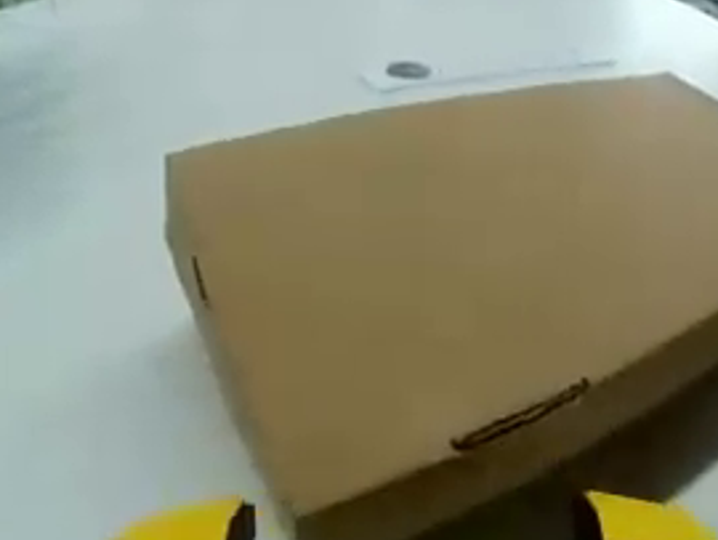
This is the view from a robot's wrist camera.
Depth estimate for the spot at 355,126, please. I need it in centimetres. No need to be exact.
Roughly 23 centimetres.
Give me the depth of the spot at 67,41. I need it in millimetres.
Roughly 582 millimetres.
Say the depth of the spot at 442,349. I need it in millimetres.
Roughly 143 millimetres.
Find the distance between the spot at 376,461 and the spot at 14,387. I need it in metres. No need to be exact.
Roughly 0.21 metres.
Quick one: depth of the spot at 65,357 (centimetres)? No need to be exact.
Roughly 25 centimetres.
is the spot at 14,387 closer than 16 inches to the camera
Yes.
